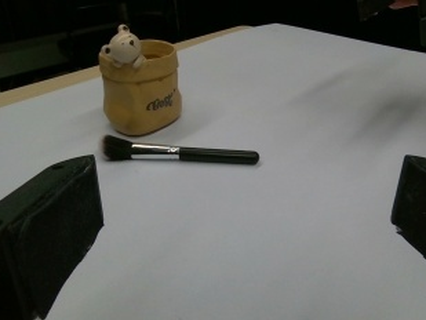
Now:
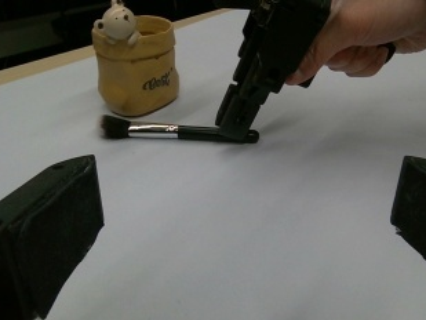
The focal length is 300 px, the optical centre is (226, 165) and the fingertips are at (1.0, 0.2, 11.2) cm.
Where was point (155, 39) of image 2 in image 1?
[159, 62]
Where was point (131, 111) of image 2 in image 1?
[135, 130]
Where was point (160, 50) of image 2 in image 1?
[164, 72]
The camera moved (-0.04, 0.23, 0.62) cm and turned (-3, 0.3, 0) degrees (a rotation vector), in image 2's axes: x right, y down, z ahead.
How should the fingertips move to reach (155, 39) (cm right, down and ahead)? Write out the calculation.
Same point in image 1: (159, 62)
Lens distortion: small
Corrected for the turn = (159, 62) rotated by (3, -0.3, 0) degrees = (156, 44)
Disparity in y = 44 - 39 = 5 px, too small to triangulate
Depth ~ 27.4 cm
Right of the camera = (x - centre x) * depth / focal length = (155 - 226) * 27.4 / 300 = -6.5 cm
Down from the camera = (y - centre y) * depth / focal length = (39 - 165) * 27.4 / 300 = -11.5 cm
From the fingertips = (right, down, depth) - fingertips = (-6.5, -11.5, 27.4) - (1.0, 0.2, 11.2) = (-7.5, -11.7, 16.2) cm
Would the fingertips close on that exact spot? no
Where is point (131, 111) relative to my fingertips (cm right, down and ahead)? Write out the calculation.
Same point in image 1: (135, 130)
Lens distortion: small
Corrected for the turn = (135, 130) rotated by (3, -0.3, 0) degrees = (133, 114)
Disparity in y = 114 - 111 = 3 px, too small to triangulate
Depth ~ 29.8 cm
Right of the camera = (x - centre x) * depth / focal length = (131 - 226) * 29.8 / 300 = -9.4 cm
Down from the camera = (y - centre y) * depth / focal length = (111 - 165) * 29.8 / 300 = -5.4 cm
From the fingertips = (right, down, depth) - fingertips = (-9.4, -5.4, 29.8) - (1.0, 0.2, 11.2) = (-10.4, -5.6, 18.6) cm
Would the fingertips close on that exact spot? no
